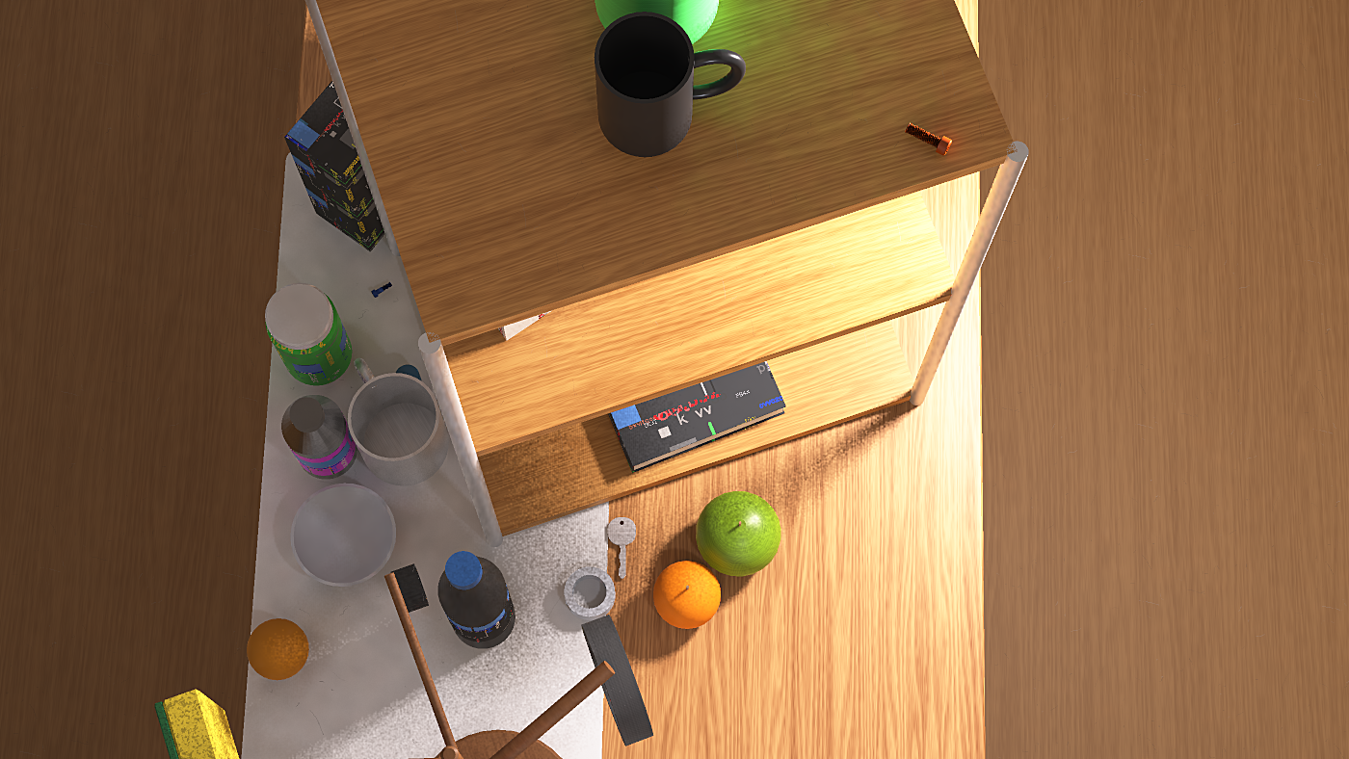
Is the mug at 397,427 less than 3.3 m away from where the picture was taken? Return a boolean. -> true
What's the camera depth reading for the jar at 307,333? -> Somewhere near 2.04 m.
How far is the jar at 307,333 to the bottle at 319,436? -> Roughly 0.10 m.
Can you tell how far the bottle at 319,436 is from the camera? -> Depth: 2.03 m.
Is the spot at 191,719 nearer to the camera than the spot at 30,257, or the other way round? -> The spot at 191,719 sits closer.
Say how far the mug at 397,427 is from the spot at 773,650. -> Approximately 0.42 m.
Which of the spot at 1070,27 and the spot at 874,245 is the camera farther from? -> The spot at 1070,27, by depth.
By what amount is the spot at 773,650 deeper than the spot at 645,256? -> The spot at 773,650 is 0.56 m farther back.
